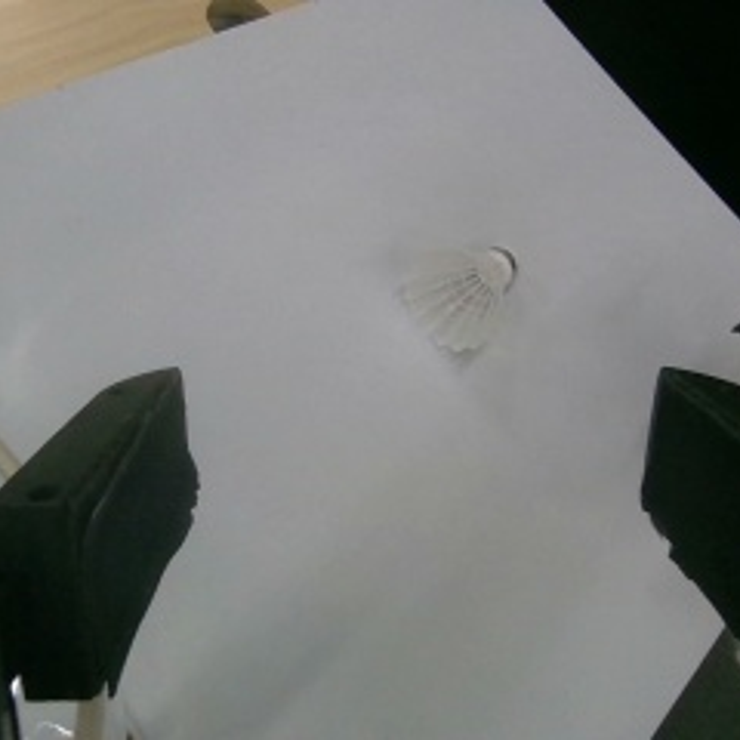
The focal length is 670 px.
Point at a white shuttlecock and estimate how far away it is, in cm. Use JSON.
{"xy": [454, 294], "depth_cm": 43.0}
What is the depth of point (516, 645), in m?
0.36
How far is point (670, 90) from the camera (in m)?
0.60
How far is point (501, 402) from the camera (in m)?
0.41
